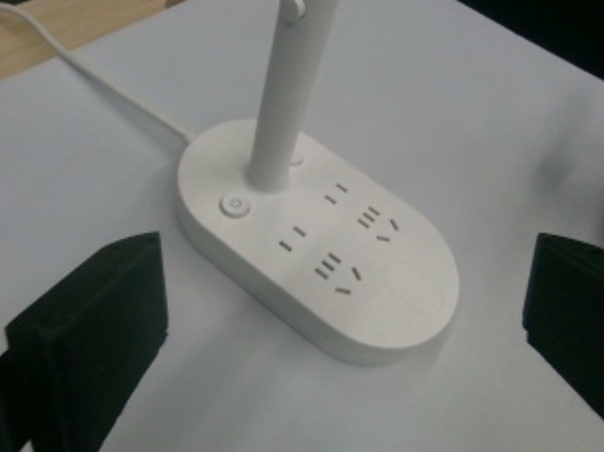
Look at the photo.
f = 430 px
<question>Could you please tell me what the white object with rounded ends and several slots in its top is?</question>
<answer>It is a power strip with a post rising from one end.</answer>
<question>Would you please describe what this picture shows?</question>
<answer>A white power strip with a post and a trailing cable sits on a pale surface, with dark gripper fingers at the left and right edges.</answer>
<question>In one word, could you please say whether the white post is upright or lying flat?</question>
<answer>Upright</answer>
<question>depth from camera for the spot at (x=236, y=208)
Tell me briefly.</question>
<answer>Its depth is about 23.4 centimeters.</answer>
<question>Pixel (x=278, y=273) is how far from the camera? Tell me briefly.</question>
<answer>22.1 centimeters, roughly.</answer>
